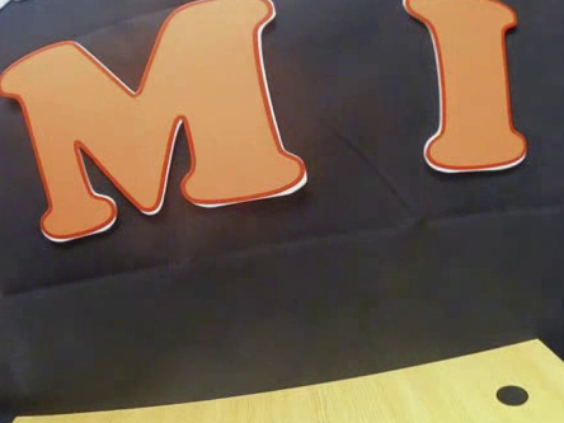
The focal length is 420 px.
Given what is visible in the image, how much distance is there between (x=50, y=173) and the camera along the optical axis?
462mm

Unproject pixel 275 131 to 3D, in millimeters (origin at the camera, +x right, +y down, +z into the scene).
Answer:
(-8, -107, 470)

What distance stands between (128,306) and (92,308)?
60mm

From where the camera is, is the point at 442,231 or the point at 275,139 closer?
the point at 275,139

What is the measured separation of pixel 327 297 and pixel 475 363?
1.090 ft

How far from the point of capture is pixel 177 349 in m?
0.59

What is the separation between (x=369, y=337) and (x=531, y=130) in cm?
44.0

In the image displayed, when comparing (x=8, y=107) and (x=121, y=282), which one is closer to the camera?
(x=8, y=107)

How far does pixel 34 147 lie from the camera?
448 mm

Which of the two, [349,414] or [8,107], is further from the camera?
[349,414]

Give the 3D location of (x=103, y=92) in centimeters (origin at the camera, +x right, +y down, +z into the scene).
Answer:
(-20.2, -17.3, 43.4)

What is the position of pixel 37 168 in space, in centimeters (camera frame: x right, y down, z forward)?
(-30.7, -8.4, 46.0)

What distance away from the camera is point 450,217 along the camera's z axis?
53.1 cm

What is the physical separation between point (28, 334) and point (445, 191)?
67.9 cm

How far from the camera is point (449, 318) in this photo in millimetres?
607

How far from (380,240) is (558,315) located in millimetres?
419

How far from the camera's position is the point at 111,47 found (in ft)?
1.37

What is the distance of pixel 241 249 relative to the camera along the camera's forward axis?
53.0cm

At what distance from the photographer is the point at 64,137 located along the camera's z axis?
0.45m

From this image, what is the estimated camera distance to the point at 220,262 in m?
0.53
